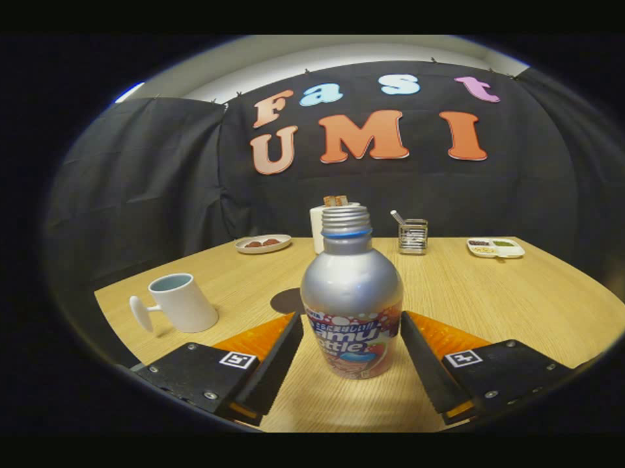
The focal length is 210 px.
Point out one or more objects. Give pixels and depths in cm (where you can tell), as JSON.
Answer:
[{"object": "utensil", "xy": [411, 235]}, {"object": "white cup", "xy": [183, 303], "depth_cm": 25.7}, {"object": "silver bottle", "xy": [351, 292]}, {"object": "dark round coaster", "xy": [283, 299]}, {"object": "white box", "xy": [318, 228]}, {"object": "divided white dish", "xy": [495, 247]}]

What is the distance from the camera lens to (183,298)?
25.9cm

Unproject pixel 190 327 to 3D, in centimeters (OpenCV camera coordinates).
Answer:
(-20.4, 16.5, 25.9)

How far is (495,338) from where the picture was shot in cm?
15.4

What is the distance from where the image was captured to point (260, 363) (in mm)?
81

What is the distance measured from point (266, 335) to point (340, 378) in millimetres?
123

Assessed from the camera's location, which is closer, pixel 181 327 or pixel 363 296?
pixel 363 296

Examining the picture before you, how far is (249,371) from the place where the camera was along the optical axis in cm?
6.9

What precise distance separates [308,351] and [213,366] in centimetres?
18.3

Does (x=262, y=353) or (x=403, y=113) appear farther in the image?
(x=403, y=113)

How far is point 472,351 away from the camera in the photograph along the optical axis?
2.34 inches

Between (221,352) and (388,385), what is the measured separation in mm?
164

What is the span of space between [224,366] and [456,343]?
0.119 meters

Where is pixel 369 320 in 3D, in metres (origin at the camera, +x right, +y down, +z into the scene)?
(0.034, 0.062, 0.117)

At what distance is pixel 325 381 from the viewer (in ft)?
0.534

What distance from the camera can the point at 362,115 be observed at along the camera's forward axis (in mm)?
795

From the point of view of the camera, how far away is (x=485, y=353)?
0.054m
